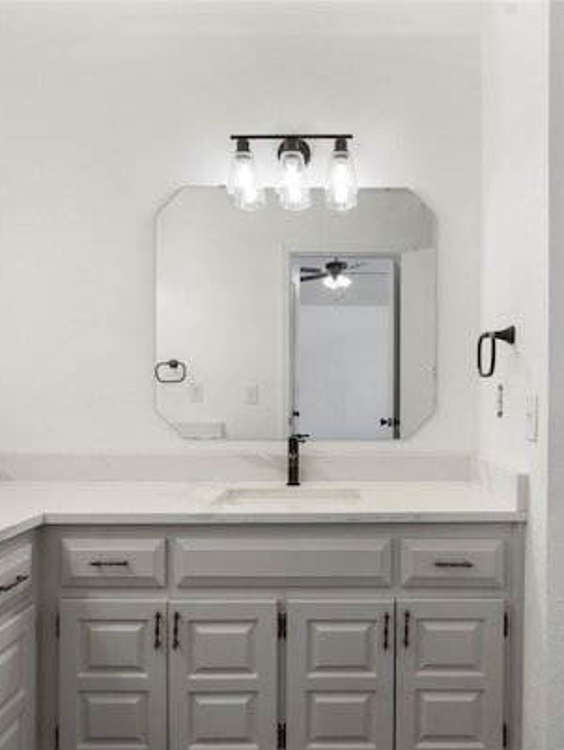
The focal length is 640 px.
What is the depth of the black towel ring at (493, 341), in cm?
192.0
